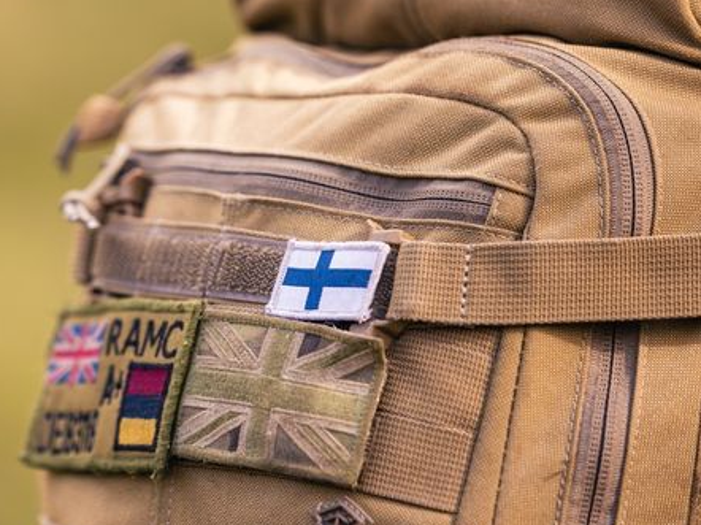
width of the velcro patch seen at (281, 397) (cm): 6.2
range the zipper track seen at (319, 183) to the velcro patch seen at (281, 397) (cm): 7.6
